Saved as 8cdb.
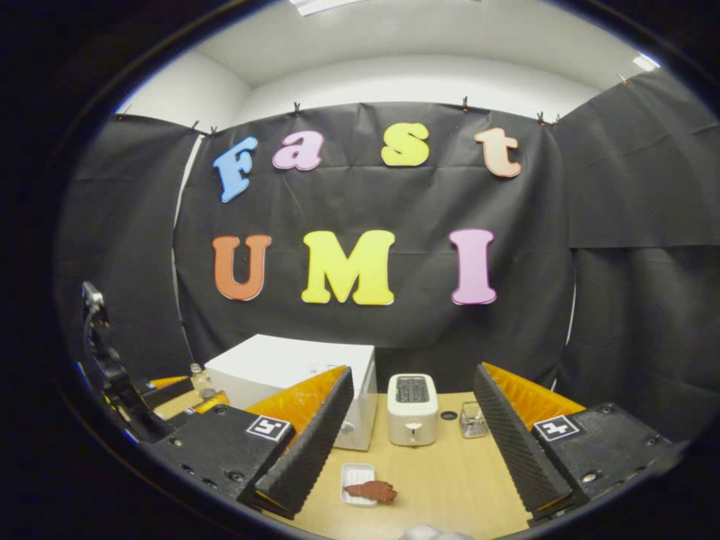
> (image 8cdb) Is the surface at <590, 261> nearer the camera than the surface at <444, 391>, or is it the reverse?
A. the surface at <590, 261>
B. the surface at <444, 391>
A
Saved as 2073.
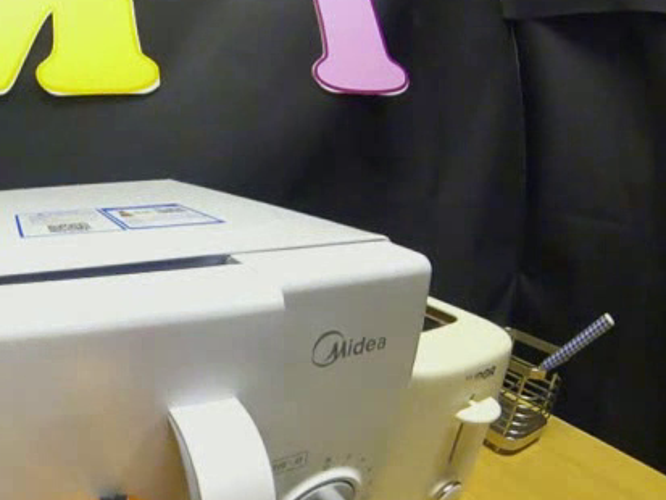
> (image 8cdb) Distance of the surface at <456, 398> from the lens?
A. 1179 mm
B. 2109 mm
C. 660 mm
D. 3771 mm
C
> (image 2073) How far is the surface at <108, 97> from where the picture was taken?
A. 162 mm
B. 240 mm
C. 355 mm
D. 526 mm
D
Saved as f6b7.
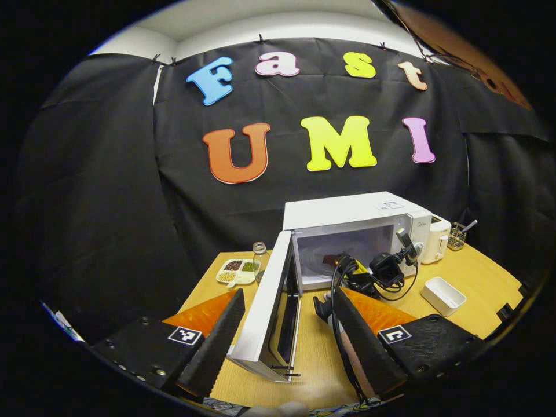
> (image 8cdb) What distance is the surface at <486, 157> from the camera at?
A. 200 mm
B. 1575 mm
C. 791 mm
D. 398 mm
C
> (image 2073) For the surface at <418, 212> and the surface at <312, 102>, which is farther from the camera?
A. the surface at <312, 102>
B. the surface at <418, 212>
B
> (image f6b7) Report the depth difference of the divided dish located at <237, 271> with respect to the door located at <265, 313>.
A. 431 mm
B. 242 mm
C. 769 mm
A
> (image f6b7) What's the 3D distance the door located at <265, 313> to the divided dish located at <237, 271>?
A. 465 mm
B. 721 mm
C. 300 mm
A
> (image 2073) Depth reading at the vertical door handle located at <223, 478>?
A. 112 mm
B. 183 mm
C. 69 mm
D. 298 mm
A
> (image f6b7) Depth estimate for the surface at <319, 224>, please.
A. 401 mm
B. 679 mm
A
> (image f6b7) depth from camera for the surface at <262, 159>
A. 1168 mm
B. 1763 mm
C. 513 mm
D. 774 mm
D
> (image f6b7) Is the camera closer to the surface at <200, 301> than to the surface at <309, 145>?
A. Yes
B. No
A
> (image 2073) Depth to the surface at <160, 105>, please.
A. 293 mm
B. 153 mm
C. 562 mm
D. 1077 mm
C
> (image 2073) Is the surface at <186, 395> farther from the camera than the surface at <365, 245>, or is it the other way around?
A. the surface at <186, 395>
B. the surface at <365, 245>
B
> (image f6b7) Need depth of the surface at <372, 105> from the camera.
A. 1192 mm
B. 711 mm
B
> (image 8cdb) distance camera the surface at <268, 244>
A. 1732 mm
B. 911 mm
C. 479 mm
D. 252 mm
B
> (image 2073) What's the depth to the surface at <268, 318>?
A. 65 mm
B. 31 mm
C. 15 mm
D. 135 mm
D
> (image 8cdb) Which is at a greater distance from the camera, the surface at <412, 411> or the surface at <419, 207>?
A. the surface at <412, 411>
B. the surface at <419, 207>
B
